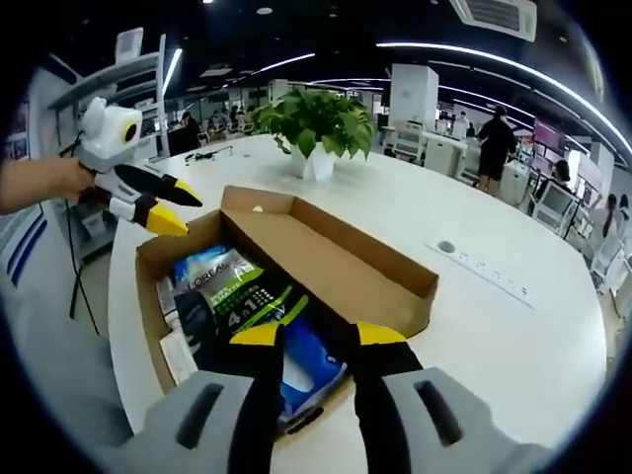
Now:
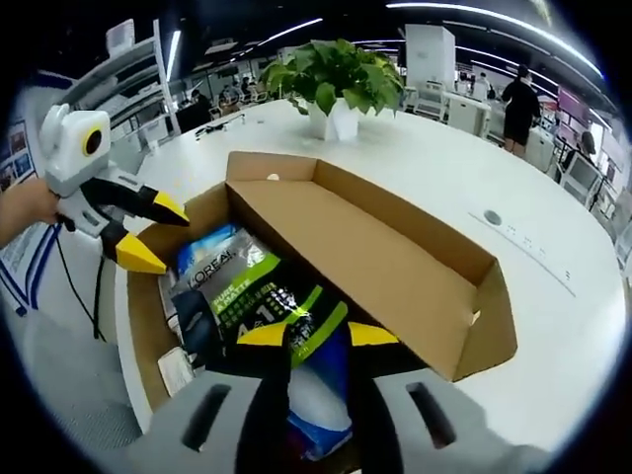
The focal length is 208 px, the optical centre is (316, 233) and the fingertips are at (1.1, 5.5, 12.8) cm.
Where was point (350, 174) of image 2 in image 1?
[320, 210]
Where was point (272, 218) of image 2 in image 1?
[258, 240]
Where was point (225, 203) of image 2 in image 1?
[219, 227]
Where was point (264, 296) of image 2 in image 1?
[250, 294]
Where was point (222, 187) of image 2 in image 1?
[217, 213]
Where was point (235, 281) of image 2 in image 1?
[228, 285]
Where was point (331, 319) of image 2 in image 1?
[296, 307]
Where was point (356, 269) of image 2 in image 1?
[317, 277]
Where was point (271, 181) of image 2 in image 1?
[256, 212]
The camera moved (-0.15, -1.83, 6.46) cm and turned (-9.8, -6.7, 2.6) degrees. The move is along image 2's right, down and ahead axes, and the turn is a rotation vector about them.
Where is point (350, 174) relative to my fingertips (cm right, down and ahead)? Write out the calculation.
Same point in image 1: (320, 210)
Lens distortion: small
With the camera's turn undone = (320, 210) rotated by (9.8, 6.7, -2.6) degrees = (343, 172)
Parallax in x = 343 - 350 = -7 px, too small to triangulate
Depth ~ 28.5 cm
Right of the camera ~ 4.8 cm
Down from the camera ~ -8.4 cm
Offset = (right, down, depth) - fingertips = (4.8, -8.4, 28.5) - (1.1, 5.5, 12.8) = (3.7, -13.9, 15.7) cm
Would the fingertips close on that exact spot? no
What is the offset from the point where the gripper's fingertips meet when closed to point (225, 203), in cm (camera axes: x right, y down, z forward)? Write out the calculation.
Same point in image 1: (219, 227)
Lens distortion: too large to triangulate
Depth ~ 25.1 cm
Right of the camera ~ -11.8 cm
Down from the camera ~ -3.8 cm
Offset = (right, down, depth) - fingertips = (-11.8, -3.8, 25.1) - (1.1, 5.5, 12.8) = (-12.9, -9.3, 12.3) cm
Would the fingertips close on that exact spot? no
